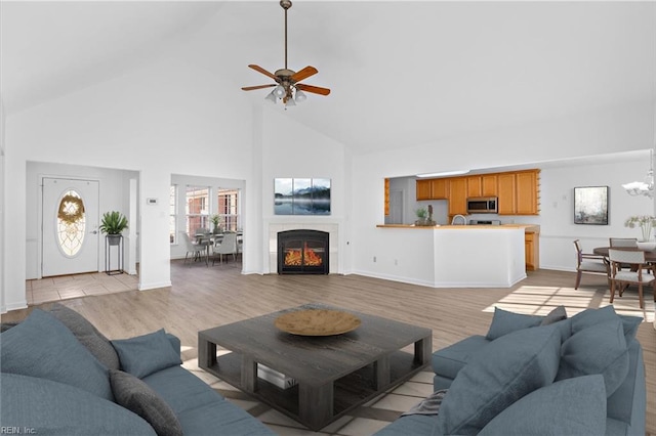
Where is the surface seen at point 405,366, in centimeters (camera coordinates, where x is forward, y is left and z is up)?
(283, -62, -120)

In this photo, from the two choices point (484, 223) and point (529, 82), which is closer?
point (529, 82)

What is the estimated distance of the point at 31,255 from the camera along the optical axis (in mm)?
6785

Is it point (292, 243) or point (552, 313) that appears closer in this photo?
point (552, 313)

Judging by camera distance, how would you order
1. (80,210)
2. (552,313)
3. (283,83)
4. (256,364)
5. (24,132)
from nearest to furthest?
1. (552,313)
2. (256,364)
3. (283,83)
4. (24,132)
5. (80,210)

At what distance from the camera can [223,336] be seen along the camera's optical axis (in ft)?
8.70

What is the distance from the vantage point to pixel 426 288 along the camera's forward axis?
239 inches

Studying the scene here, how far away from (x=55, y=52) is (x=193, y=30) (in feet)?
7.23

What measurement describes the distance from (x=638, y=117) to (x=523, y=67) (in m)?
1.61

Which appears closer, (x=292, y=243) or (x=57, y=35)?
(x=57, y=35)

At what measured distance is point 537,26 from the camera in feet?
11.8

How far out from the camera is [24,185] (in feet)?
16.0

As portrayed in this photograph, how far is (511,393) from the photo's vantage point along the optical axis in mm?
1167

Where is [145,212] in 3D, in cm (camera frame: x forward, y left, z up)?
(607, 317, 10)

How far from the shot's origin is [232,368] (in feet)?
9.16

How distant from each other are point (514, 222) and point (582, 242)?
4.62 feet

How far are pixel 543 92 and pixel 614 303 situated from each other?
312 centimetres

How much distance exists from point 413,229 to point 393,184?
3507 millimetres

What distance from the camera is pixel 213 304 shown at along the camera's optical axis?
16.3 ft

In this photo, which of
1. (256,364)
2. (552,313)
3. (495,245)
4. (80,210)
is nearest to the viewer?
(552,313)

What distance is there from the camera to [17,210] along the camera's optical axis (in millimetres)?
4848

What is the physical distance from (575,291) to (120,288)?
25.2 ft

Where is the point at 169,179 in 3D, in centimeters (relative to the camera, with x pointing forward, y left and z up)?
(637, 287, 70)
